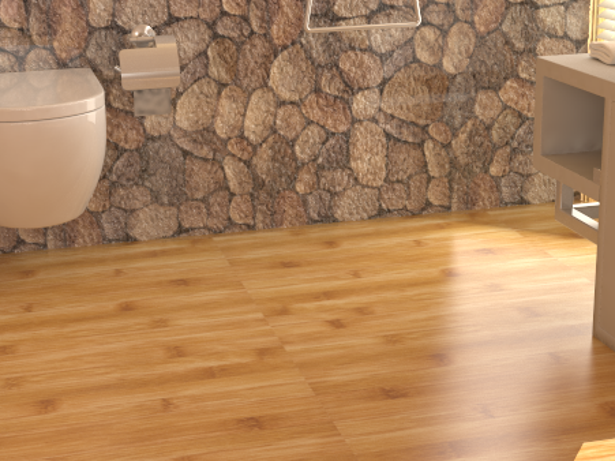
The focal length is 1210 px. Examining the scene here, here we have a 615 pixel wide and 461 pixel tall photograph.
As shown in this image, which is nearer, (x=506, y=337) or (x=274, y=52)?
(x=506, y=337)

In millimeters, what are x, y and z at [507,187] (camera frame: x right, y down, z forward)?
(595, -128, 3644)

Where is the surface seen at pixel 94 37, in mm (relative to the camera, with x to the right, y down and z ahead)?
(-568, -515, 3196)

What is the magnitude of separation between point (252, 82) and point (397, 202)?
57 cm

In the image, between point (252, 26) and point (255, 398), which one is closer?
point (255, 398)

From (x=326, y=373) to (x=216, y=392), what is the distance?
0.24 meters

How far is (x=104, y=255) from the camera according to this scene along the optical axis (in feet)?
10.8

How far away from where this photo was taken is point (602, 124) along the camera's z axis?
2.90 m

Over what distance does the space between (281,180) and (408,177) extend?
38 centimetres

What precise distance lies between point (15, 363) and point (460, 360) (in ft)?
3.13

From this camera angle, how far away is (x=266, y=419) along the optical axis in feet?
7.64

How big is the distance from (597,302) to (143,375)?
996mm

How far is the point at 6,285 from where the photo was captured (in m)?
3.08

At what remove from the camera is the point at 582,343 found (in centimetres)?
268

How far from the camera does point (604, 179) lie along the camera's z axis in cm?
259

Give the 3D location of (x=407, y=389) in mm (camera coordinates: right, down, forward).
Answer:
(199, 319, 2453)

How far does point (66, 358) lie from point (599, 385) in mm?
1122

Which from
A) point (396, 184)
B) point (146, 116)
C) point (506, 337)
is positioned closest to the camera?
point (506, 337)

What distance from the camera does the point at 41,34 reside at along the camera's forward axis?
10.4 feet

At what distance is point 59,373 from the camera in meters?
2.55

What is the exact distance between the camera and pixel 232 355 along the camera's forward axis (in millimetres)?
2629

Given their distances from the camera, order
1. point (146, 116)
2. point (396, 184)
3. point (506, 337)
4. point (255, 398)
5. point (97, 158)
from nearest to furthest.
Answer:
point (255, 398), point (506, 337), point (97, 158), point (146, 116), point (396, 184)
